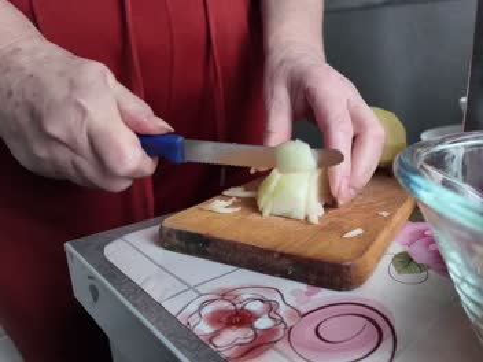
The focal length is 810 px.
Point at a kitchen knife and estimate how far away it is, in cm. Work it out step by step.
Position in the image: (222, 152)
Edge pixels: (142, 144), (342, 161)
Size in the image = √((342 − 142)² + (161 − 144)²) = 201 px
Physical size ≈ 15.0 cm
Depth = focal length × physical size ÷ size in the image = 810 × 15.0 ÷ 201 = 60.4 cm
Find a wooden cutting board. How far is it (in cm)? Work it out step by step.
Position in the image: (295, 237)
Edge pixels: (161, 240), (405, 221)
Size in the image = √((405 − 161)² + (240 − 221)²) = 245 px
Physical size ≈ 17.3 cm
Depth = focal length × physical size ÷ size in the image = 810 × 17.3 ÷ 245 = 57.2 cm
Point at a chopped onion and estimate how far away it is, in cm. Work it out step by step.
Position in the image: (294, 185)
Edge pixels: (291, 217), (299, 141)
Size in the image = √((299 − 291)² + (217 − 141)²) = 76 px
Physical size ≈ 5.7 cm
Depth = focal length × physical size ÷ size in the image = 810 × 5.7 ÷ 76 = 60.8 cm
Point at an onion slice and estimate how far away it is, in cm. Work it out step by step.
Position in the image: (221, 206)
Edge pixels: (202, 207), (239, 207)
Size in the image = 239 − 202 = 37 px
Physical size ≈ 2.9 cm
Depth = focal length × physical size ÷ size in the image = 810 × 2.9 ÷ 37 = 63.5 cm
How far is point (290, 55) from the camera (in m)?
0.718
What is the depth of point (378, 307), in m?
0.512
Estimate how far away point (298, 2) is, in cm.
77.4
